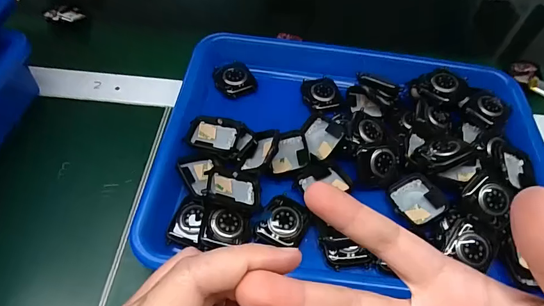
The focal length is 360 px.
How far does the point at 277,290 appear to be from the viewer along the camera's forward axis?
0.126 metres

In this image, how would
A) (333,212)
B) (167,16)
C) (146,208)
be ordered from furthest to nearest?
(167,16) → (146,208) → (333,212)

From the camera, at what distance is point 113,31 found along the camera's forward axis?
167.8 centimetres

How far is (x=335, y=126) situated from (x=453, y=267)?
0.606ft

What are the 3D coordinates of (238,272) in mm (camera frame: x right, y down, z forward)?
(-11, 41, 124)

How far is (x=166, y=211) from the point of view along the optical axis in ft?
0.900

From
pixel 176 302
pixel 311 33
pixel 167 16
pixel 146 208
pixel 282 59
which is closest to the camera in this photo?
pixel 176 302

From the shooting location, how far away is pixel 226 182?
288 millimetres

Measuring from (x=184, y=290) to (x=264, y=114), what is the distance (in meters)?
0.274

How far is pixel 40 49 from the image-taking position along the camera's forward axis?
4.216 feet

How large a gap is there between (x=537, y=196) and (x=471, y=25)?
2.307 m

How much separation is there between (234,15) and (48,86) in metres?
2.138

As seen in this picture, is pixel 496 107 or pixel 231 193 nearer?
pixel 231 193

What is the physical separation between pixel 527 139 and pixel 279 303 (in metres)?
0.311

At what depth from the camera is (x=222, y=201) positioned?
26.8 centimetres

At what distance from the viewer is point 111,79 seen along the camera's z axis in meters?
0.388

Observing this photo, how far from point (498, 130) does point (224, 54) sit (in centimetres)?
27.3

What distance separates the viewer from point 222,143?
1.012 feet

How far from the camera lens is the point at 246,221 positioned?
27.0 cm

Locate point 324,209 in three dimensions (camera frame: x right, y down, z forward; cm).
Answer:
(2.2, 2.4, 15.1)

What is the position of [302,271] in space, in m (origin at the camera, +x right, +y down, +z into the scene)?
(0.022, 0.087, 0.260)

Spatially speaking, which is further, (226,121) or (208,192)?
(226,121)
